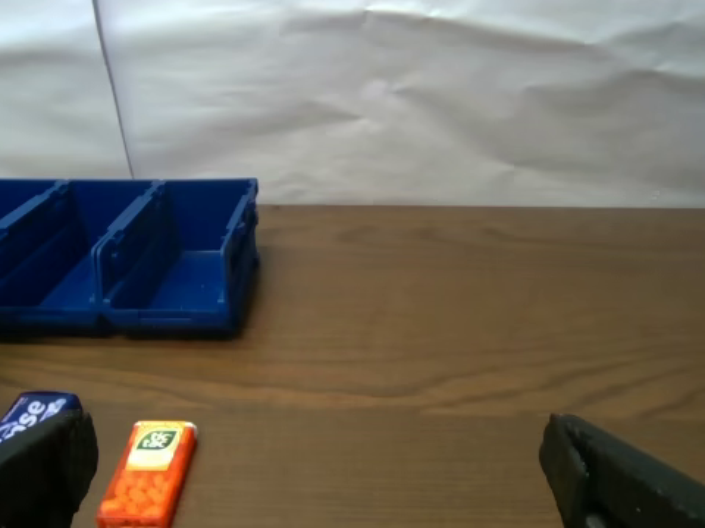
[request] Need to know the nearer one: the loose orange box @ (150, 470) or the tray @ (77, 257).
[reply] the loose orange box
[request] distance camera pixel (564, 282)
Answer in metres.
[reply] roughly 0.463 m
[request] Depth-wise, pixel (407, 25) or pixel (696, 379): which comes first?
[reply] pixel (696, 379)
